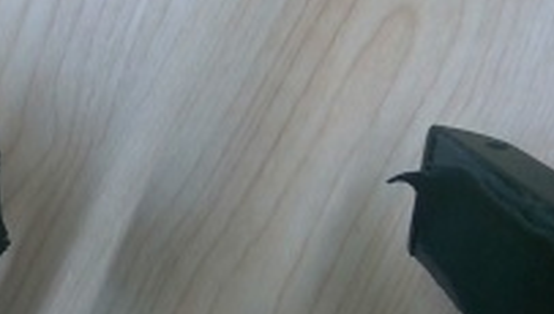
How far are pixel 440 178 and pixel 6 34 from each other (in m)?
0.10

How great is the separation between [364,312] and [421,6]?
0.212 ft

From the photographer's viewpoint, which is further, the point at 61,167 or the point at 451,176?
the point at 61,167

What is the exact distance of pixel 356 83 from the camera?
0.13 metres

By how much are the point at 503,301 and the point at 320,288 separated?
0.142 feet

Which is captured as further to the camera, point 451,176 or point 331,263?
point 331,263

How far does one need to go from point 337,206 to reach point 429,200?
1.01 inches

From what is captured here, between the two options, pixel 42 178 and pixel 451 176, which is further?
pixel 42 178

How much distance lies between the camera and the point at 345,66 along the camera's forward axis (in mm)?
131

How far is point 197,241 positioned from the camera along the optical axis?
0.408 feet

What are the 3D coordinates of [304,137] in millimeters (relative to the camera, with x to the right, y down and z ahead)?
(5, -4, 128)

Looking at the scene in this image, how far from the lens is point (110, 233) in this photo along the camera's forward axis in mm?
124

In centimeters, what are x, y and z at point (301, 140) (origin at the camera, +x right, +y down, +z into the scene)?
(0.5, -0.3, 12.8)

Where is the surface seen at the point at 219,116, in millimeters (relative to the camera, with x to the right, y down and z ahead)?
(-13, -9, 129)

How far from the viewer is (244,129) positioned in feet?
0.42

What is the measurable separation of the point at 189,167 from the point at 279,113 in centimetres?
2.2

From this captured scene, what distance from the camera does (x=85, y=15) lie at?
0.13 metres

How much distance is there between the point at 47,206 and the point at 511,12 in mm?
106

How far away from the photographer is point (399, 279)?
12.3 centimetres

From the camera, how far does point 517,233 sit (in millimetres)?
83

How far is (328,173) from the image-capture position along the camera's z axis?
0.416 feet
